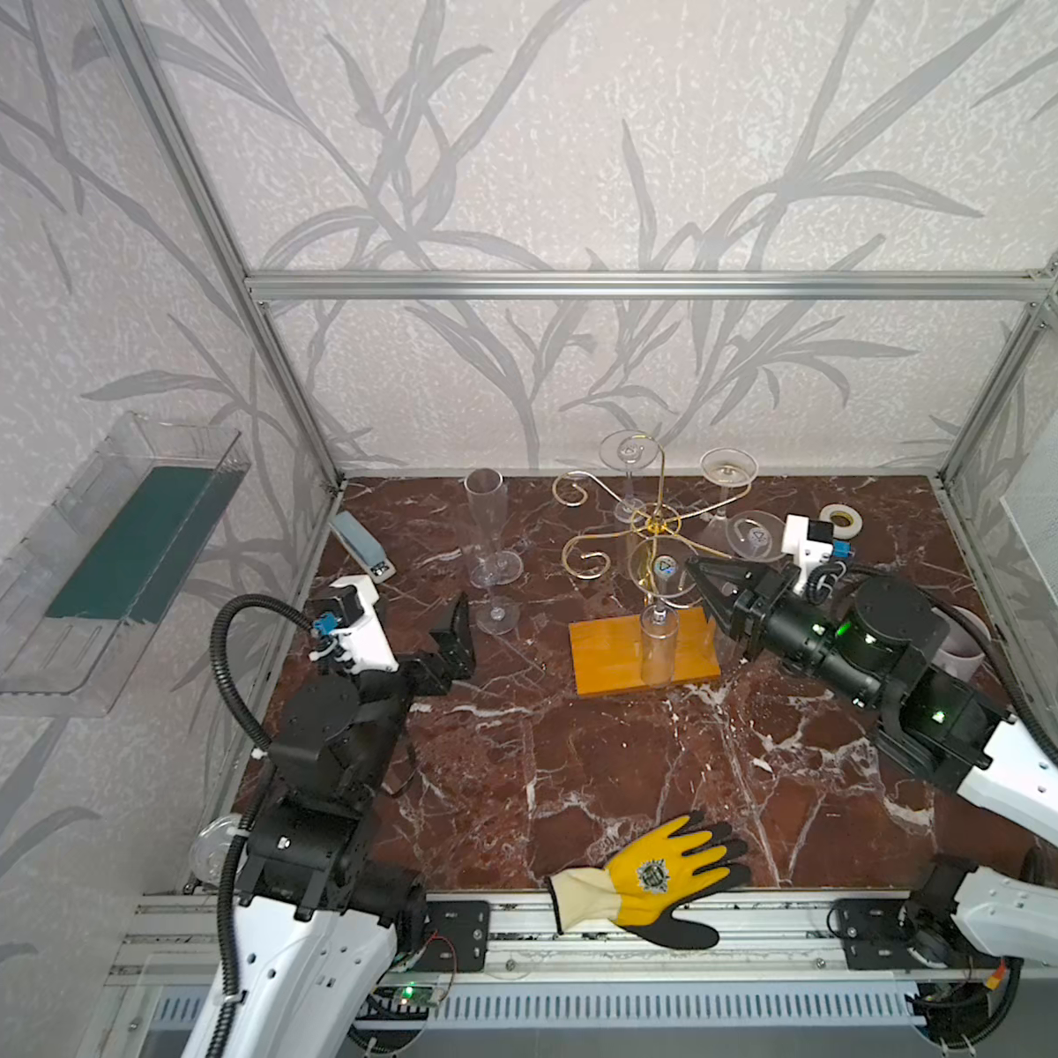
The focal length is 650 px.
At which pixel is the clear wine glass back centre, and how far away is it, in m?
(629, 452), 0.788 m
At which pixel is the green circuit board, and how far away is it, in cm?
(421, 995), 71.4 cm
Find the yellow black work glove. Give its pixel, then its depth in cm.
(690, 858), 79.0 cm
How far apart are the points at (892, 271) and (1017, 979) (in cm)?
92.4
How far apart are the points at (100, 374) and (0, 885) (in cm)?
52.0
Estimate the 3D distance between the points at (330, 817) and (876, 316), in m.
1.011
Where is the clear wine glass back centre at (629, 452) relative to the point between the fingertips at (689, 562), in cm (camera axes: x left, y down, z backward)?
5.5, -12.7, -14.5
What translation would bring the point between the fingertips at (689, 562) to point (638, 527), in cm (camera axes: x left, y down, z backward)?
4.6, -3.5, -9.4
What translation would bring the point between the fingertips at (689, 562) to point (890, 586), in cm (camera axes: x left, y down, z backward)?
-14.1, 1.2, 13.8
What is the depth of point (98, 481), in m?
0.716
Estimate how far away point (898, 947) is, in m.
0.744
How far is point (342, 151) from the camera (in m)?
0.839
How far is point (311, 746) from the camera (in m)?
0.475
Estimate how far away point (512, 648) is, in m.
1.003
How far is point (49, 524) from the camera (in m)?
0.658
